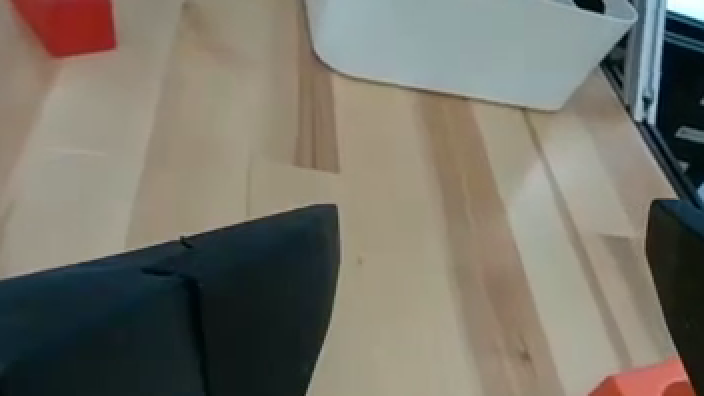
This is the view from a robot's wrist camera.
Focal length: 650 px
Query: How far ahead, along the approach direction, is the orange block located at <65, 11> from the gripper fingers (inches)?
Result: 8.1 inches
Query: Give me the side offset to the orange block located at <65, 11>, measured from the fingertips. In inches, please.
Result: left 7.3 inches
